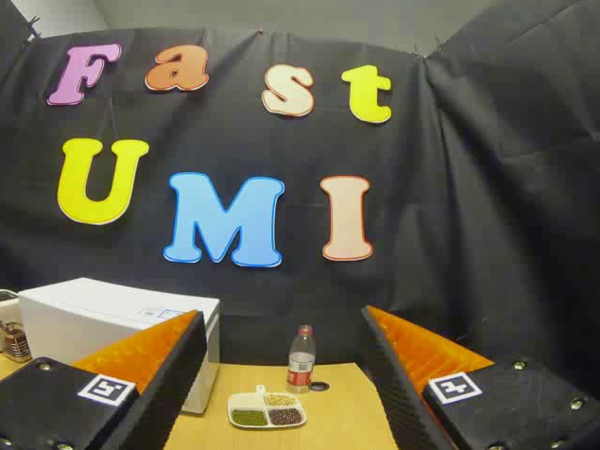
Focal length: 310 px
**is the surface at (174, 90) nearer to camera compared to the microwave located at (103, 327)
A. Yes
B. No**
B

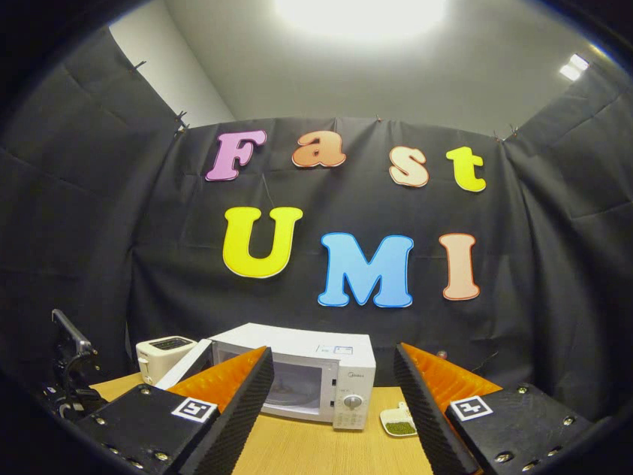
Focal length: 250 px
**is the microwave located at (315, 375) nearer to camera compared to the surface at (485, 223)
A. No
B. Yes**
B

